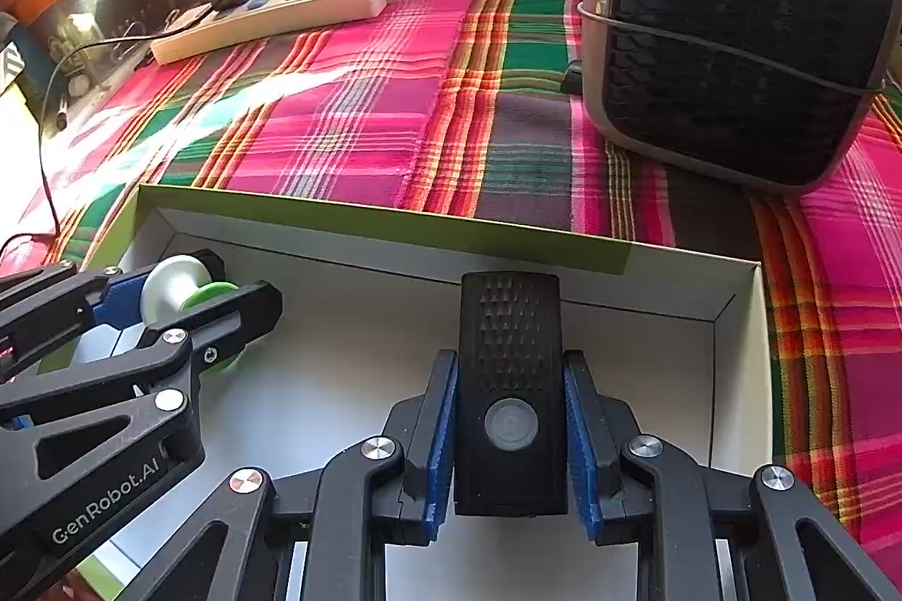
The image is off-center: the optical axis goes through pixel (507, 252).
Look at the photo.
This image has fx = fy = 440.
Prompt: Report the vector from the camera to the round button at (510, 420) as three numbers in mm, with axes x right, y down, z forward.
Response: (1, 40, 99)

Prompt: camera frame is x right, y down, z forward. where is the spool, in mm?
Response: (-114, 10, 123)

